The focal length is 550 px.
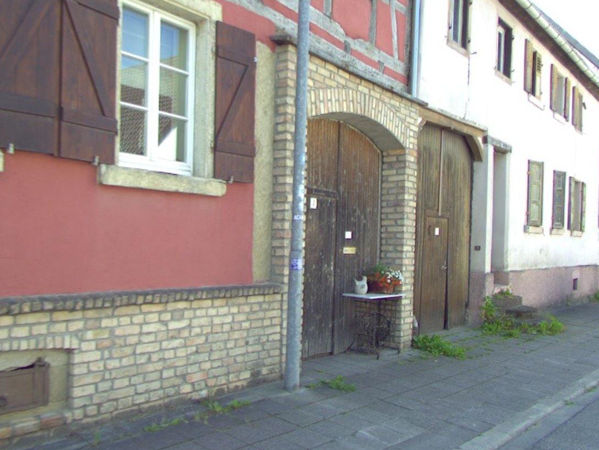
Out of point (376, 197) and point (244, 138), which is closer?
point (244, 138)

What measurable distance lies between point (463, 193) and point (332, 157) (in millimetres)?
4417

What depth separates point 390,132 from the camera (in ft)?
24.9

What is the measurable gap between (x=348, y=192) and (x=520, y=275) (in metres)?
6.47

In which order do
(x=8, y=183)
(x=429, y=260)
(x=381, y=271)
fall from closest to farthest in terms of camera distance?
(x=8, y=183) → (x=381, y=271) → (x=429, y=260)

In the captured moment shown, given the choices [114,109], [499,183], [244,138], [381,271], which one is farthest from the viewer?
[499,183]

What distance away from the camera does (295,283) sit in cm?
528

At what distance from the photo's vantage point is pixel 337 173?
7.10 metres

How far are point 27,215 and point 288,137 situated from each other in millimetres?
2873

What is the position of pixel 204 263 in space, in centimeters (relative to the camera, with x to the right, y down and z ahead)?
(-85, 33, 482)

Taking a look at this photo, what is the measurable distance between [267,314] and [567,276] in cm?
1254

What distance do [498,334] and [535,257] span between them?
4.35 m

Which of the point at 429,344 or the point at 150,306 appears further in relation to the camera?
the point at 429,344

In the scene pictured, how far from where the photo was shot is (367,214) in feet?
25.3

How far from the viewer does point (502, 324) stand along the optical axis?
10.5 m

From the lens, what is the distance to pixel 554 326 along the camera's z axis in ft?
35.3

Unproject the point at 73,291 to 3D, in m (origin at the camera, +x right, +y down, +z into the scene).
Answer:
(-1.63, 0.46, 3.73)

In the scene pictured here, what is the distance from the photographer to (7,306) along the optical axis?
3.18 meters

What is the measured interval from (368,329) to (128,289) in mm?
4079

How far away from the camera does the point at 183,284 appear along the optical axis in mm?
4616

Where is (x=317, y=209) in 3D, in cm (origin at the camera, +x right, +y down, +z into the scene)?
(20, -18, 676)

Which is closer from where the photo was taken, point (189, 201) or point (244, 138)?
point (189, 201)

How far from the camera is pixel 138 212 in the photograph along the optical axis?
425 cm
